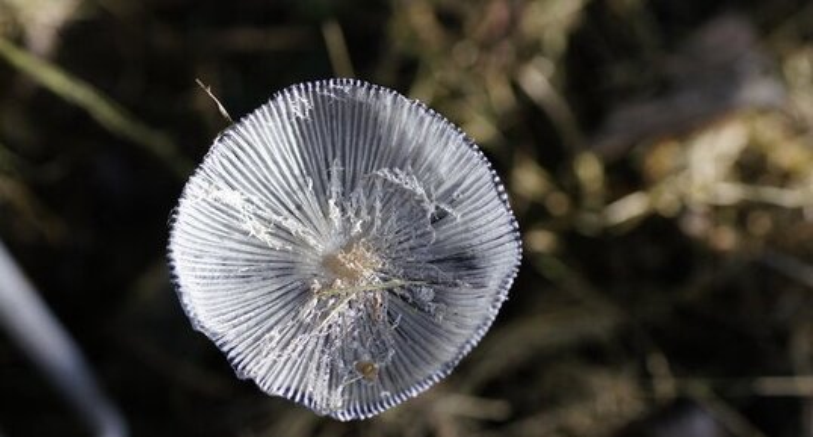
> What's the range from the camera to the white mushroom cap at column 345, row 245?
16.2 centimetres.
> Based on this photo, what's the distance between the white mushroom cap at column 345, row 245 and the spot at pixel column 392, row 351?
1.1 centimetres.
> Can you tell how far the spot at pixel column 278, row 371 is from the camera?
16.0 centimetres.
